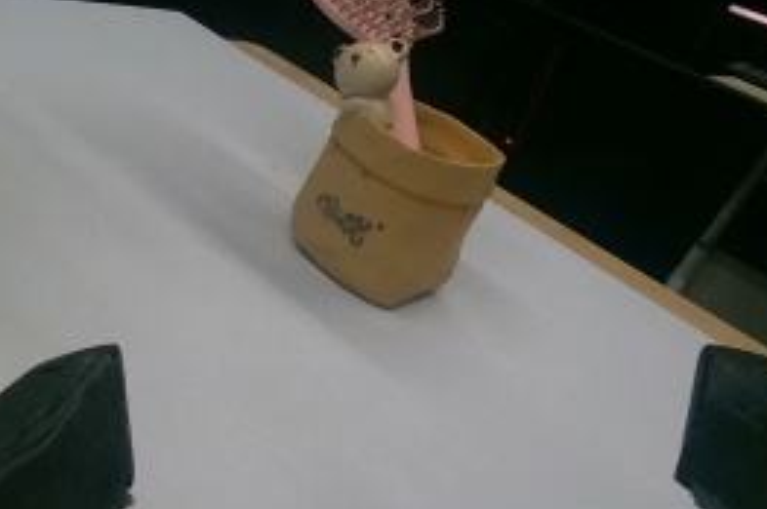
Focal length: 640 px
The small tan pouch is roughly 75 mm across.
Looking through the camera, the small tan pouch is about 272 mm away.
